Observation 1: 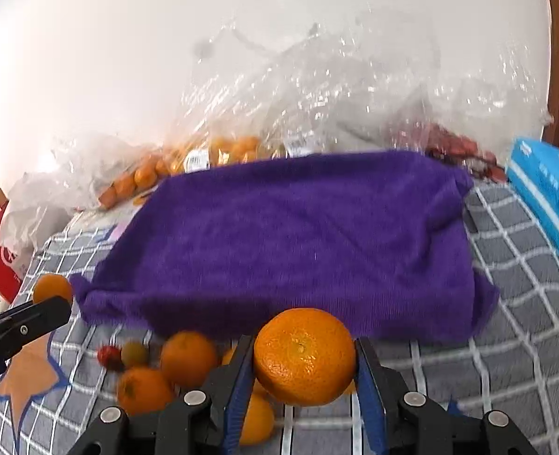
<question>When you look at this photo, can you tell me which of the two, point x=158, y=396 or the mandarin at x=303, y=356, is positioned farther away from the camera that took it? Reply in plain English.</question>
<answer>For point x=158, y=396 versus the mandarin at x=303, y=356, the deeper object is point x=158, y=396.</answer>
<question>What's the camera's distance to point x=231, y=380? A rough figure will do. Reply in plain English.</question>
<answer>In camera coordinates, point x=231, y=380 has a depth of 8 centimetres.</answer>
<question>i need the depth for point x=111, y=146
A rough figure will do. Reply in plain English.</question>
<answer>The camera is separated from point x=111, y=146 by 39 centimetres.</answer>
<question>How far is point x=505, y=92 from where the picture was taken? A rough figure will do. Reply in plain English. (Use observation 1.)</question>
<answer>The distance between the lens and point x=505, y=92 is 29 centimetres.</answer>
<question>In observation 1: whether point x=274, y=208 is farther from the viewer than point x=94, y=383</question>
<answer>Yep.</answer>
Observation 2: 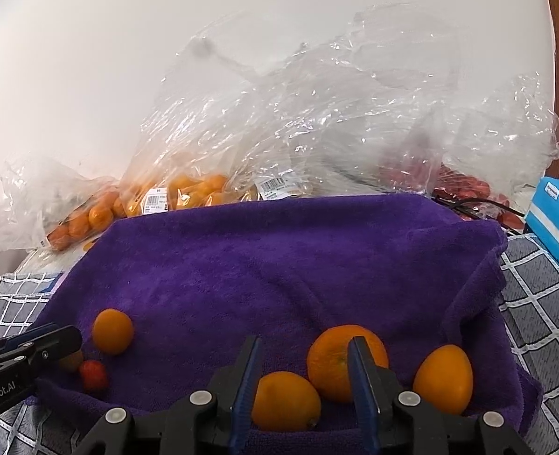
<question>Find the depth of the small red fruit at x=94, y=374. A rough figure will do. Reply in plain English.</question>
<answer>The small red fruit at x=94, y=374 lies at roughly 14 centimetres from the camera.</answer>
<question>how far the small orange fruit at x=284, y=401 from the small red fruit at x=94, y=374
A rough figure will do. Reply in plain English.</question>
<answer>The small orange fruit at x=284, y=401 and the small red fruit at x=94, y=374 sit about 13 centimetres from each other.</answer>
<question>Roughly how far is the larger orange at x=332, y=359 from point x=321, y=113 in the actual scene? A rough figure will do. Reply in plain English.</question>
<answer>The larger orange at x=332, y=359 and point x=321, y=113 are 22 centimetres apart.</answer>
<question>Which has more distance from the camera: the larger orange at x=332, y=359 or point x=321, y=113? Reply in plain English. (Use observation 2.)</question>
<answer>Checking point x=321, y=113 against the larger orange at x=332, y=359, the farther from the camera turns out to be point x=321, y=113.</answer>
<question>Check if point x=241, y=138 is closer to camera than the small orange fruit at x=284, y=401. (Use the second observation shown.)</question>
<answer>Nope.</answer>
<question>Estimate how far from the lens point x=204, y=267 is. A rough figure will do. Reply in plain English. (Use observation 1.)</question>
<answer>Point x=204, y=267 sits 27 centimetres from the camera.</answer>
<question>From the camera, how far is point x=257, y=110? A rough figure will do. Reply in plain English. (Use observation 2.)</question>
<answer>The camera sees point x=257, y=110 at a depth of 32 centimetres.</answer>
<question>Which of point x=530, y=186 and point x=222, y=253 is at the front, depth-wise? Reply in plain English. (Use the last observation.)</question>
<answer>Between point x=530, y=186 and point x=222, y=253, the one that comes first in depth is point x=222, y=253.</answer>
